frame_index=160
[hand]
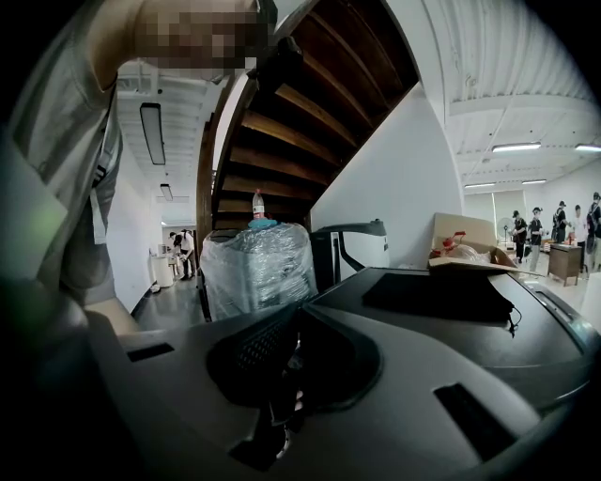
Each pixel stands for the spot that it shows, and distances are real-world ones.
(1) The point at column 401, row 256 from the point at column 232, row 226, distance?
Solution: 6 feet
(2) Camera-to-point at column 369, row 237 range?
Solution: 3 feet
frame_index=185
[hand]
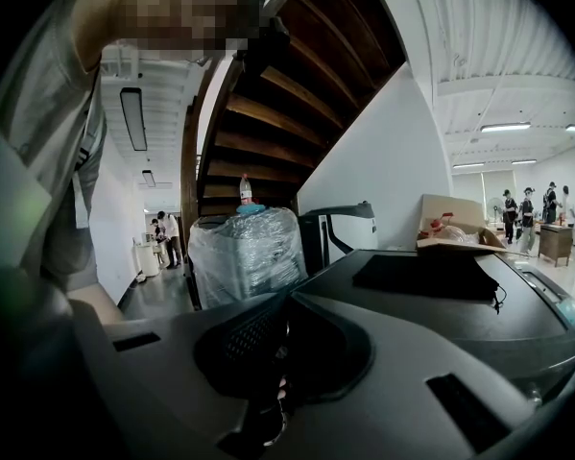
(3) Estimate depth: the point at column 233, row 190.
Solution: 5 feet
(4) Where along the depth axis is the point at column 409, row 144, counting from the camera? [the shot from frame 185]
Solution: 3 feet
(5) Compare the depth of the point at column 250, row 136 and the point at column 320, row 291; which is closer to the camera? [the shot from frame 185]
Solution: the point at column 320, row 291
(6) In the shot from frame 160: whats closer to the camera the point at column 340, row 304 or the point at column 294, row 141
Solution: the point at column 340, row 304
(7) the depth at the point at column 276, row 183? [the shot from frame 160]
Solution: 5 feet
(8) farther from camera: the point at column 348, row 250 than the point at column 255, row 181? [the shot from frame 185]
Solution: no
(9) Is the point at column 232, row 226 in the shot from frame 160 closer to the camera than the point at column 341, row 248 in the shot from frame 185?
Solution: no
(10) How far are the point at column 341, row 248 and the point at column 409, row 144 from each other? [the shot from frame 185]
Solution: 4 feet
